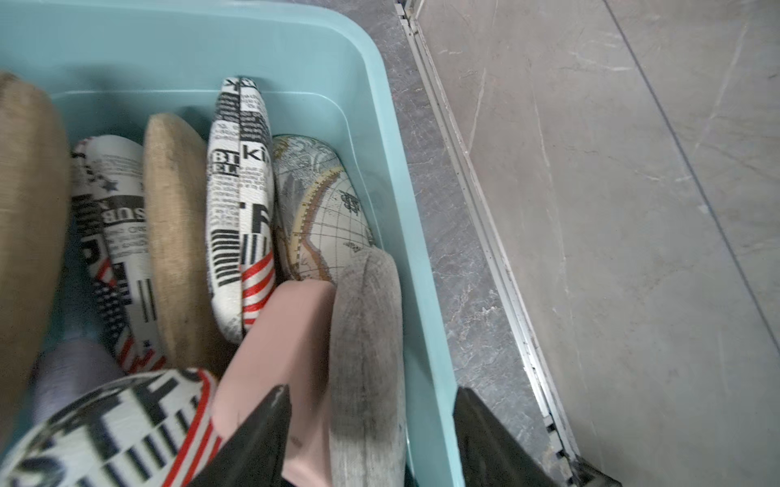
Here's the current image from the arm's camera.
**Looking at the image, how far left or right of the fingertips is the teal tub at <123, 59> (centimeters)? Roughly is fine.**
Left by 15 cm.

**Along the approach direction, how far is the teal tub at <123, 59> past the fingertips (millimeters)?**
125 mm.

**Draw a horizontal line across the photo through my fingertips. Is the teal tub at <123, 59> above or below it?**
Above.

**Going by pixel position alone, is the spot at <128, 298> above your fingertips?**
Yes.

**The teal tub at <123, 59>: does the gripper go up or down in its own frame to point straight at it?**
Up.

